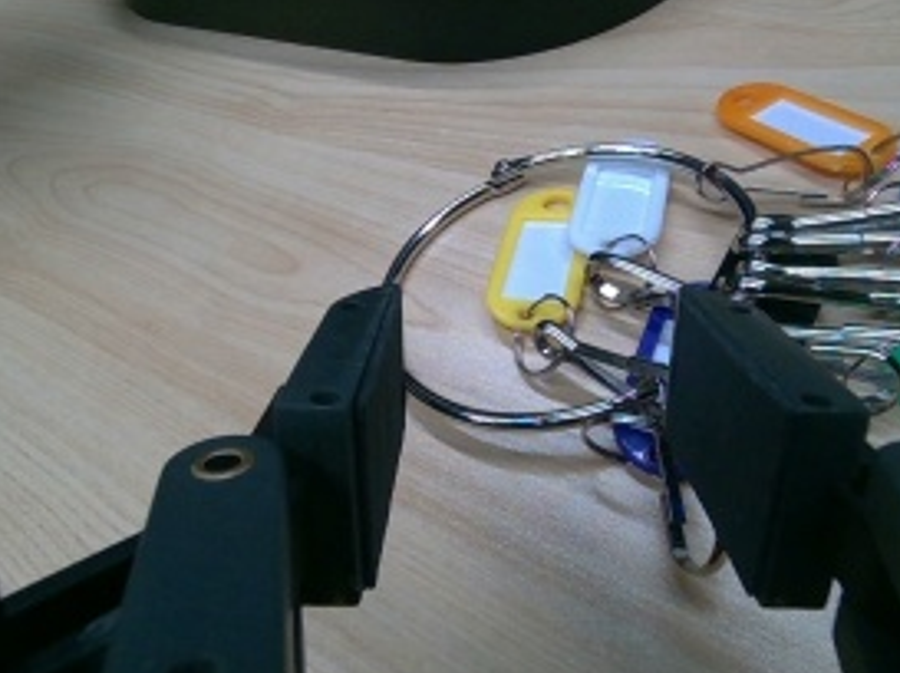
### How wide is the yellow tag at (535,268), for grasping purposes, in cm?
Just about 2.0cm.

